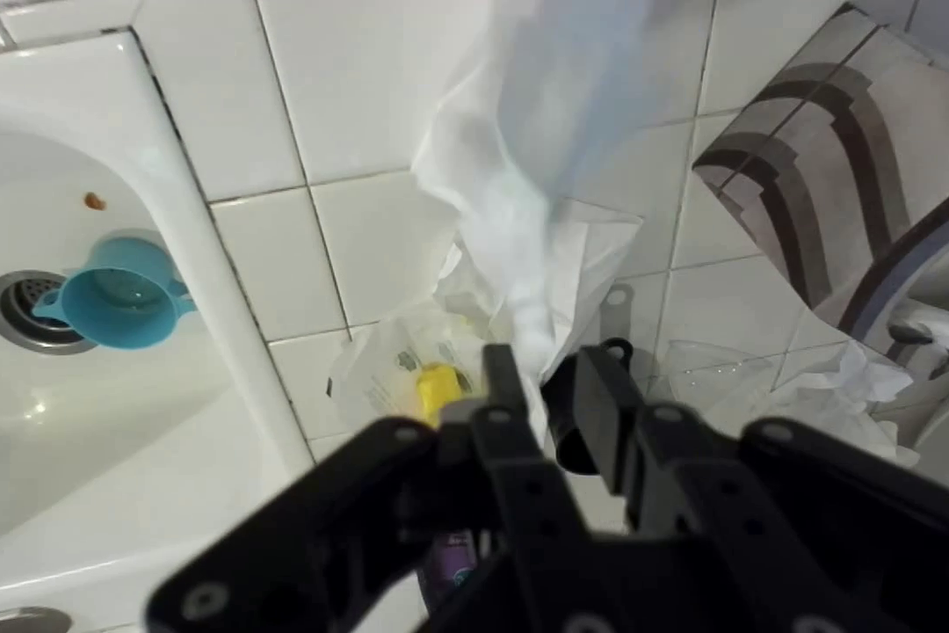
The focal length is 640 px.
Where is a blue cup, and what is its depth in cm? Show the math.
Position in the image: (117, 301)
Opposite edges: (84, 266), (155, 343)
Size in the image = √((155 - 84)² + (343 - 266)²) = 105 px
Real size ≈ 9.2 cm
Distance = focal length · real size / size in the image = 640 · 9.2 / 105 = 56.1 cm
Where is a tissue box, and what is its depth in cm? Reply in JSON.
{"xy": [847, 168], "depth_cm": 29.7}
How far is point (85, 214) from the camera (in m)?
0.576
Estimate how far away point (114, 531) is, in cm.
63.6
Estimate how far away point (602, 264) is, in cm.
41.6
